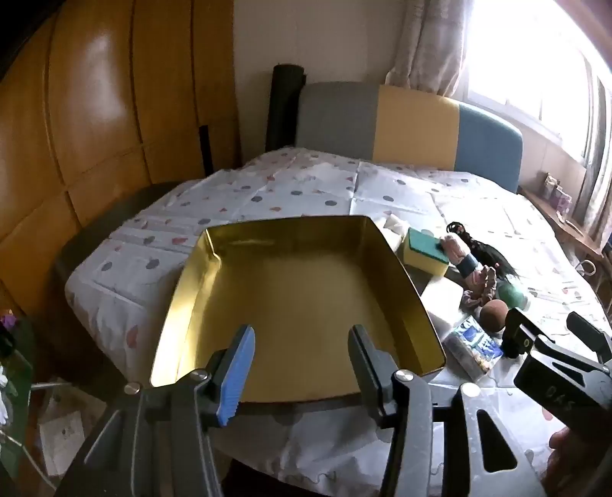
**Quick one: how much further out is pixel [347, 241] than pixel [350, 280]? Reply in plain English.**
My estimate is 6.3 centimeters.

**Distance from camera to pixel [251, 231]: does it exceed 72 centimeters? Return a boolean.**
false

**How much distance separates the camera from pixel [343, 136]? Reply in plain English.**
Approximately 93.3 centimeters.

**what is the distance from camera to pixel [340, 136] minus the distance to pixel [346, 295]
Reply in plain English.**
by 62.4 centimeters

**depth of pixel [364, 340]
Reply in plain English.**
Roughly 9.5 centimeters from the viewpoint.

